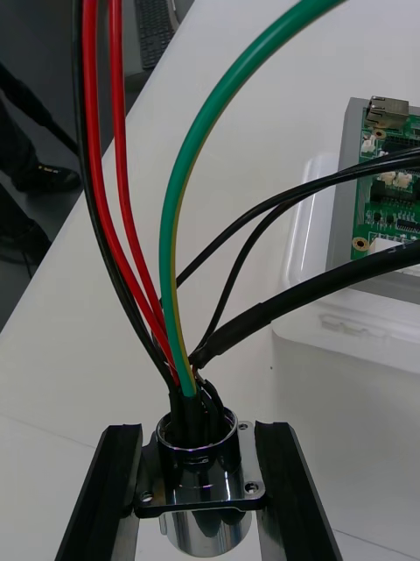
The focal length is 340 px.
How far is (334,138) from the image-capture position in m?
0.454

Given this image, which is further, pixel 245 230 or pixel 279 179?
pixel 279 179

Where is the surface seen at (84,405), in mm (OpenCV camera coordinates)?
(-108, 112, 302)

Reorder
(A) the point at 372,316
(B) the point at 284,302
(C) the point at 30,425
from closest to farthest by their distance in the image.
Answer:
(B) the point at 284,302
(A) the point at 372,316
(C) the point at 30,425

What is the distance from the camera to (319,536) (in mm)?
66

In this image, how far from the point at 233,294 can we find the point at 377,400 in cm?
16.0

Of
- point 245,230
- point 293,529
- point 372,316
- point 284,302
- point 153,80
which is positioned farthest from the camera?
point 153,80

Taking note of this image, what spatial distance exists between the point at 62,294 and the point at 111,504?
311 millimetres

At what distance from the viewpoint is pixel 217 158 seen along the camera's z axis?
0.439 metres

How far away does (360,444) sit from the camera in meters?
0.280

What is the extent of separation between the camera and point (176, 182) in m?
0.077

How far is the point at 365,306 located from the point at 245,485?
0.547 feet

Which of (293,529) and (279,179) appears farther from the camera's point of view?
(279,179)

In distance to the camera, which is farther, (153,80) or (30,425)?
(153,80)

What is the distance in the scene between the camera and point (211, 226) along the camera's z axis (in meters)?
0.389

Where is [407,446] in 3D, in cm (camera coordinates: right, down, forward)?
(16.4, 13.7, 27.8)

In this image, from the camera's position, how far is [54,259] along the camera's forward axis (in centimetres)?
37.5

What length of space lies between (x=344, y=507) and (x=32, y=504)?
243 mm

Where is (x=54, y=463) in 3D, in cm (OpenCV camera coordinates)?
(-12.6, 15.2, 28.1)

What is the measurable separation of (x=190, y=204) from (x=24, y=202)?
1136mm

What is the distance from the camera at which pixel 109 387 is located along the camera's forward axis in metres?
0.309

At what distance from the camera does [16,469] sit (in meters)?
0.280

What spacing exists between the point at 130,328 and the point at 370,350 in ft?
0.714
